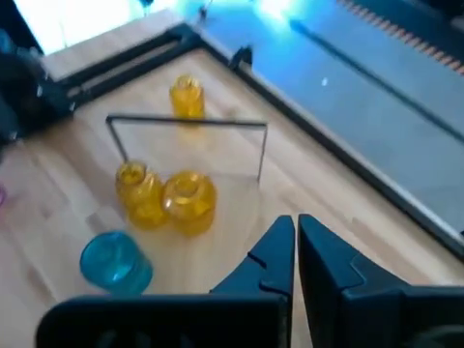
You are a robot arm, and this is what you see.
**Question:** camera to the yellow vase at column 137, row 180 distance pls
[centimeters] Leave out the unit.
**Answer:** 38.1

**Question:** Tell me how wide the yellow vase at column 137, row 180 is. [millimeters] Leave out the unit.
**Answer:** 53

